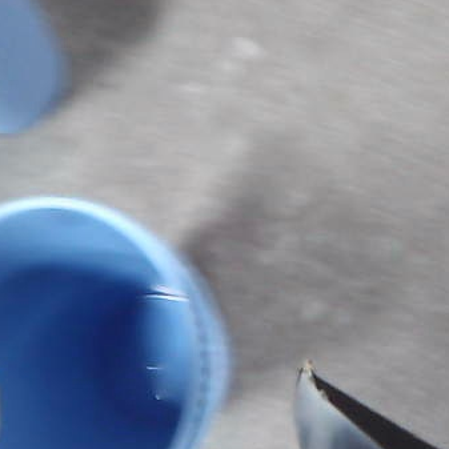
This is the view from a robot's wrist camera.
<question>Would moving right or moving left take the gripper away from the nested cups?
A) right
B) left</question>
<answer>A)</answer>
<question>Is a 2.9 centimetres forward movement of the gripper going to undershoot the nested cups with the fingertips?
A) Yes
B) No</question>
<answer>A)</answer>
